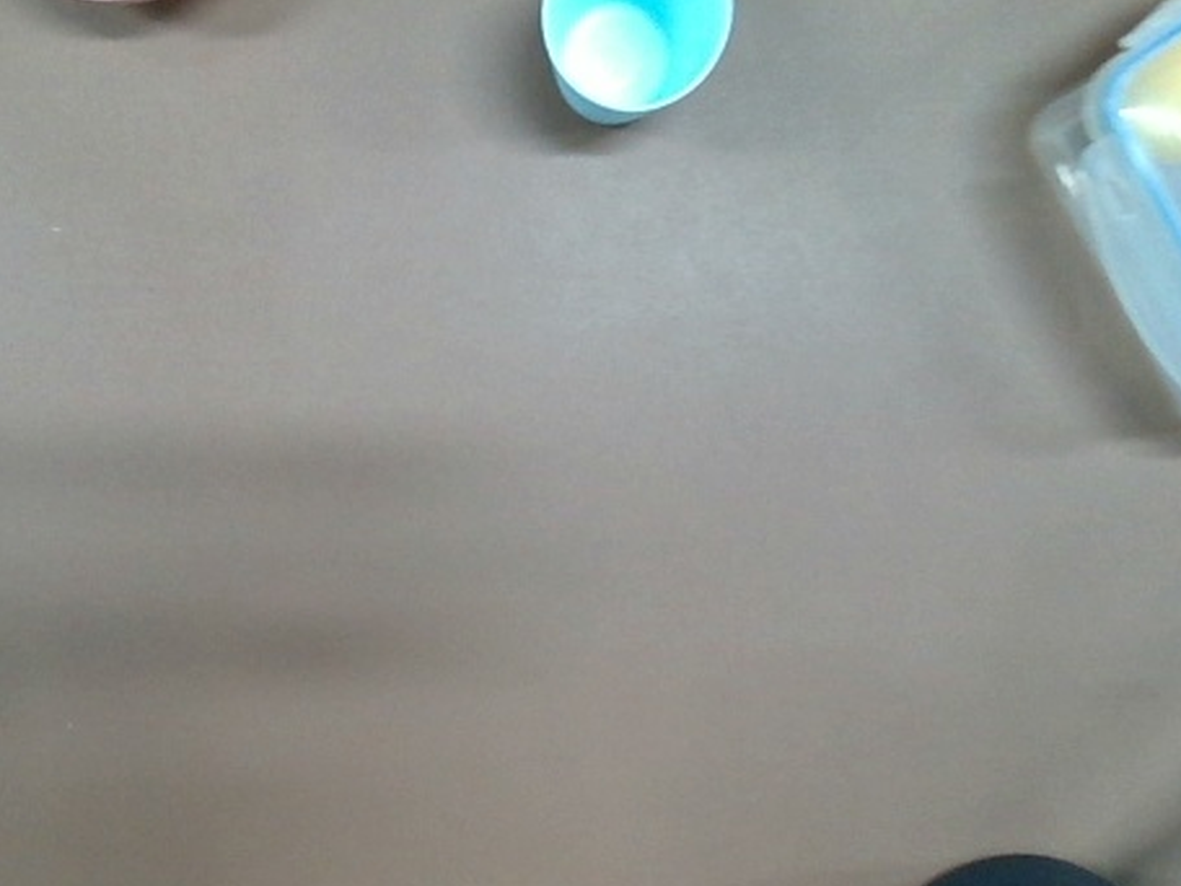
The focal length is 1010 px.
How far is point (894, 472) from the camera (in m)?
0.521
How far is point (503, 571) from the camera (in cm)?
54.6
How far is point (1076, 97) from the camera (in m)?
0.469
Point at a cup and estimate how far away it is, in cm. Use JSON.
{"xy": [633, 19], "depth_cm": 48.2}
